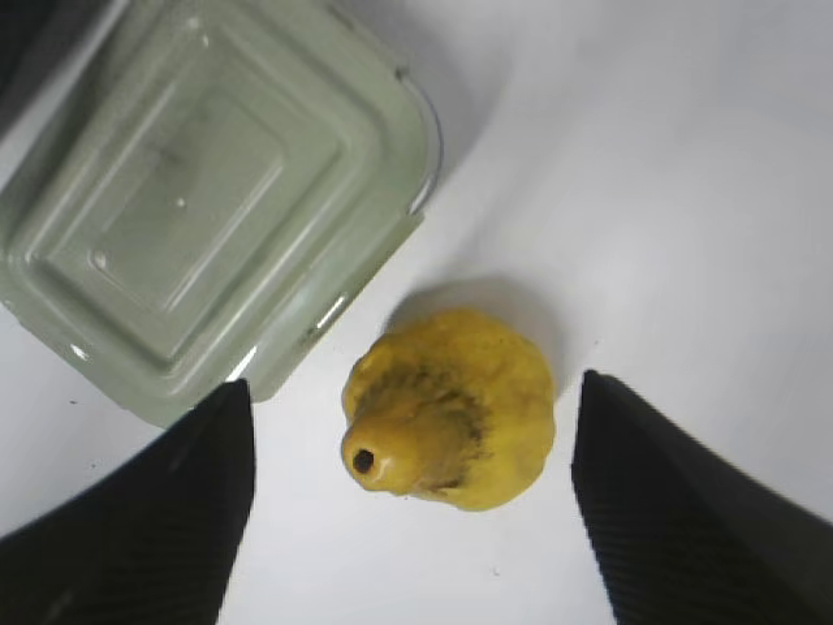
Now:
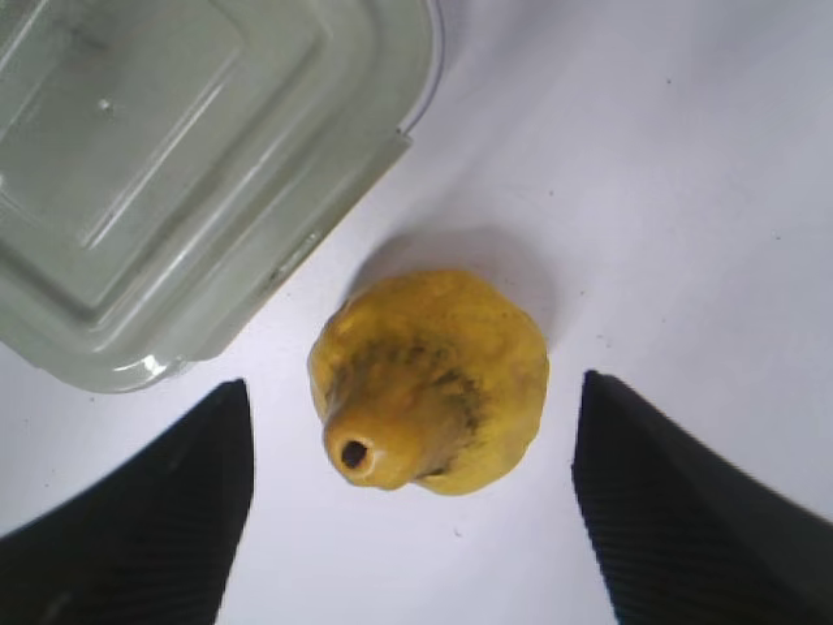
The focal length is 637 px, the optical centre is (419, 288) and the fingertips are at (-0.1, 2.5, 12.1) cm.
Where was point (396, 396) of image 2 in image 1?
[399, 411]
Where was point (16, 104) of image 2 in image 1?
[117, 205]
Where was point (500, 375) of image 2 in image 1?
[498, 391]
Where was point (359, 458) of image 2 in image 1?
[369, 465]
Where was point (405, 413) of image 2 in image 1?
[406, 423]
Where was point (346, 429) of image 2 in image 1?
[355, 439]
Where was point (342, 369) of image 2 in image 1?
[363, 398]
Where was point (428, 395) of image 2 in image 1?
[430, 410]
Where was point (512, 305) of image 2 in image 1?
[511, 333]
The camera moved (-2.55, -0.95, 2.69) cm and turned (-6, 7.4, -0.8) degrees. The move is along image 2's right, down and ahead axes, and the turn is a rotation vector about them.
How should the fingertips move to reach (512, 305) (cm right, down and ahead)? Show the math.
Same point in image 1: (511, 333)
Lens distortion: small
With the camera's turn undone = (511, 333) rotated by (6, -7.4, 0.8) degrees = (428, 267)
Disparity in x = 428 - 512 = -84 px
Pixels from centre = 428 - 419 = 9 px
Depth = (focal length × move right - pixels from centre × move ahead) / disparity = (637 × (-2.55) - 9 × 2.69) / (-84) = (-1624.35 - 24.21) / (-84) = -1648.56 / (-84) = 19.6 cm
Right of the camera = (x - centre x) × depth / focal length = (512 - 419) × 19.6 / 637 = 2.9 cm
Down from the camera = (y - centre y) × depth / focal length = (305 - 288) × 19.6 / 637 = 0.5 cm
From the fingertips = (right, down, depth) - fingertips = (2.9, 0.5, 19.6) - (-0.1, 2.5, 12.1) = (3.0, -2.0, 7.5) cm
Between the fingers? no
